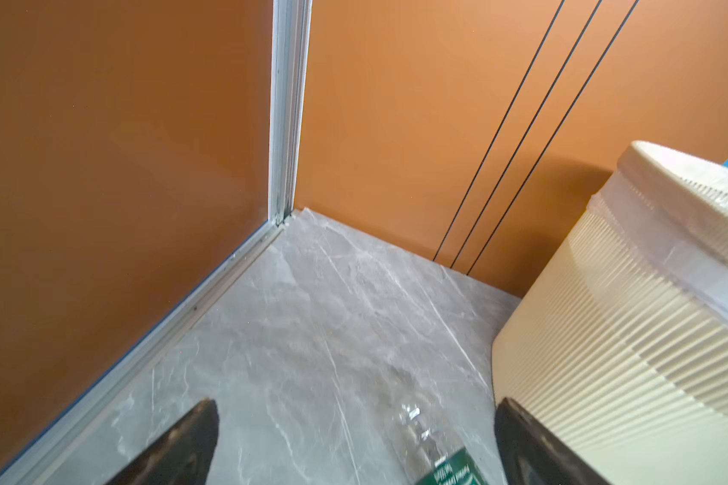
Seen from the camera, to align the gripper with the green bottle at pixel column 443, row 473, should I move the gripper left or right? right
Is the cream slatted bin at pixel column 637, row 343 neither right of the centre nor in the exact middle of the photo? no
